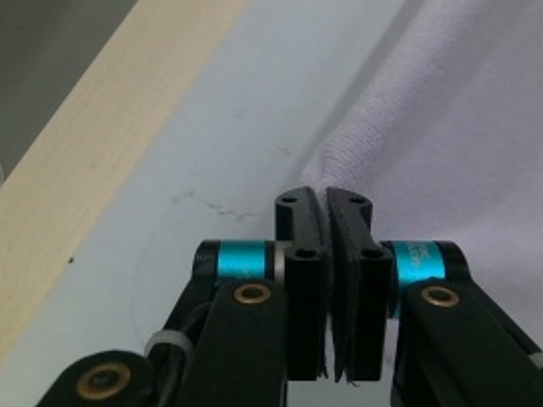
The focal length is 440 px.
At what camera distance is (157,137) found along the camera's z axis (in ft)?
0.740

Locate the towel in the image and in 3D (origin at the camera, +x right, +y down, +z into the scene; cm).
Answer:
(535,145), at (11.4, -2.5, 18.5)

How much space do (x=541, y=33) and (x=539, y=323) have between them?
0.129 meters

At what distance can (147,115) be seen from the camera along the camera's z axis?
23.4cm

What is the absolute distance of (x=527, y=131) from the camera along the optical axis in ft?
0.612

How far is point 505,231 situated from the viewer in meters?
0.178

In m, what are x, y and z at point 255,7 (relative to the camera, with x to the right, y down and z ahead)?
(-0.009, -0.107, 0.237)

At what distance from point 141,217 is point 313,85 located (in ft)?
0.354

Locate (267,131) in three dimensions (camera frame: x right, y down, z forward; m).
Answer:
(-0.002, -0.036, 0.216)

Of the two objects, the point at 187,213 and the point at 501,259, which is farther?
the point at 187,213

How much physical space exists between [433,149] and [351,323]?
12.4 centimetres

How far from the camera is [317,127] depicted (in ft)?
0.695

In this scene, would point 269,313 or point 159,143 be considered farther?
point 159,143

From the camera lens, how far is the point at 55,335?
0.673 feet

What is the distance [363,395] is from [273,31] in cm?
18.3

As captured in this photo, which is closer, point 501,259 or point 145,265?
point 501,259

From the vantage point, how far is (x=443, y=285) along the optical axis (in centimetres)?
7.4

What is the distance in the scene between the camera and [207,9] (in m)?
0.249
